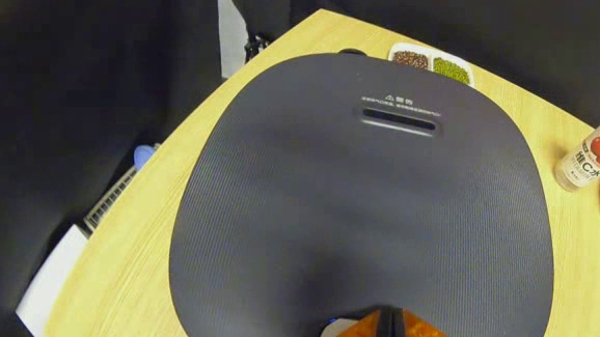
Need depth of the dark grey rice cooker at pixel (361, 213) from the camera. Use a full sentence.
Along the camera's viewing axis, the dark grey rice cooker at pixel (361, 213) is 170 mm out.
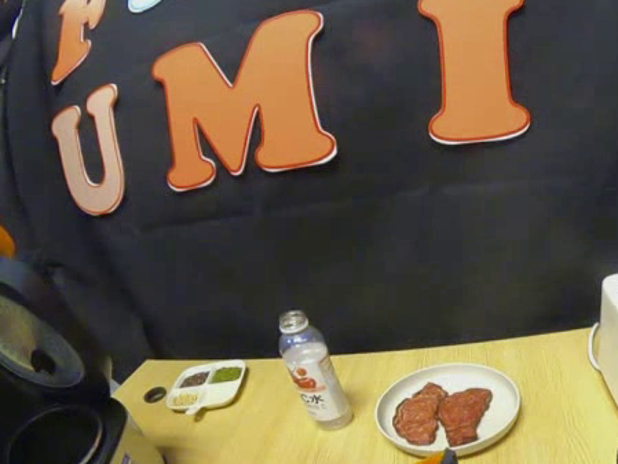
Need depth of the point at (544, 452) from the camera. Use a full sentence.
Along the camera's viewing axis, the point at (544, 452) is 403 mm out.
